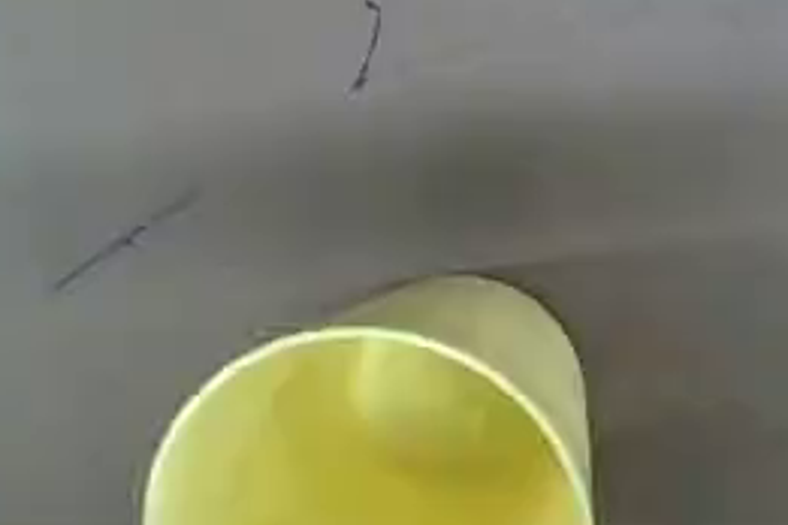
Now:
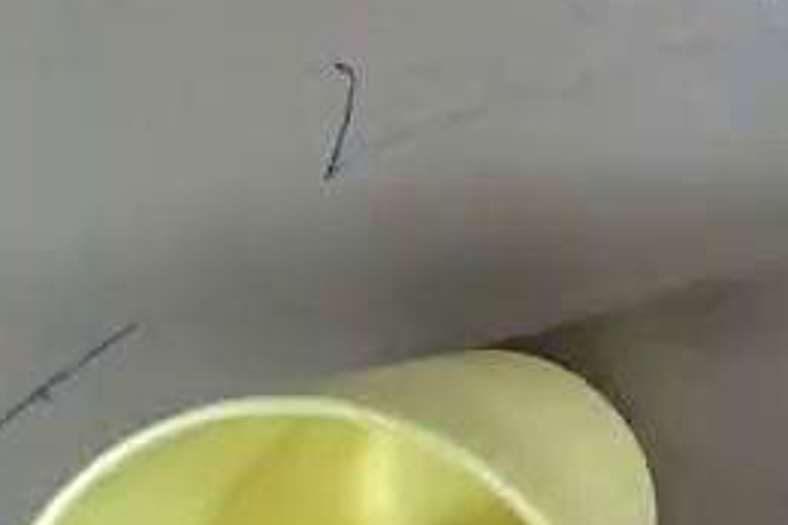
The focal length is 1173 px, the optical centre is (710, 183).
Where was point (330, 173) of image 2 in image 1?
[358, 85]
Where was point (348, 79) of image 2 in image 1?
[375, 13]
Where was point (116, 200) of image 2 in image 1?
[190, 97]
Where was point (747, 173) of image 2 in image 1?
[677, 106]
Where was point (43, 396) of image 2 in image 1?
[128, 243]
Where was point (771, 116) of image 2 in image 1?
[698, 64]
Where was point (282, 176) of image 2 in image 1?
[320, 86]
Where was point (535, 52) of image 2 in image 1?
[521, 3]
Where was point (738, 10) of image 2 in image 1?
out of view
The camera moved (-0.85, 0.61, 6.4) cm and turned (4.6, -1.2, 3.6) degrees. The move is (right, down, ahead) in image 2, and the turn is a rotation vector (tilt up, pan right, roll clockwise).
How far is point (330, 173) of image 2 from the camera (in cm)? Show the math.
Same point in image 1: (358, 85)
Lens distortion: small
Corrected for the turn = (358, 85) rotated by (-4.6, 1.2, -3.6) degrees = (383, 201)
Parallax in x = 383 - 330 = 53 px
Pixels from centre = 383 - 710 = -327 px
Depth = (focal length * move right - pixels from centre * move ahead) / parallax = (1173 * (-0.85) - (-327) * 6.4) / 53 = (-997.05 - (-2092.8)) / 53 = 1095.75 / 53 = 20.7 cm
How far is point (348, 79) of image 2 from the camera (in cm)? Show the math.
Same point in image 1: (375, 13)
Lens distortion: small
Corrected for the turn = (375, 13) rotated by (-4.6, 1.2, -3.6) degrees = (397, 129)
Parallax in y = 129 - 79 = 50 px
Pixels from centre = 129 - 183 = -54 px
Depth = (focal length * move down - pixels from centre * move ahead) / parallax = (1173 * 0.61 - (-54) * 6.4) / 50 = (715.53 - (-345.6)) / 50 = 1061.13 / 50 = 21.2 cm
